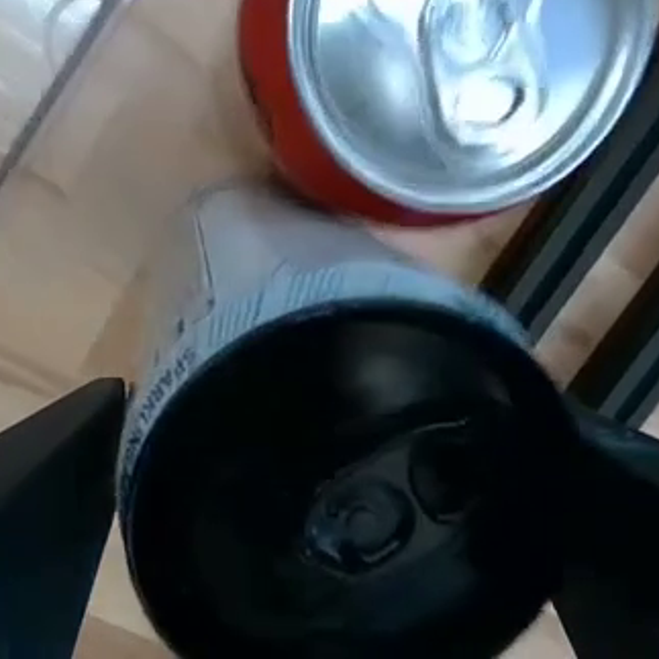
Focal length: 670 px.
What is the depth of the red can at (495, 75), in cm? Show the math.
Actual size ~ 5.9 cm
Edge pixels: (249, 75), (639, 75)
Apparent size = 639 - 249 = 390 px
Distance = focal length * actual size / apparent size = 670 * 5.9 / 390 = 10.1 cm
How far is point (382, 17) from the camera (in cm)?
9.1
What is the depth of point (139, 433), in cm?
8.1
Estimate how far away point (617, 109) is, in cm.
10.0
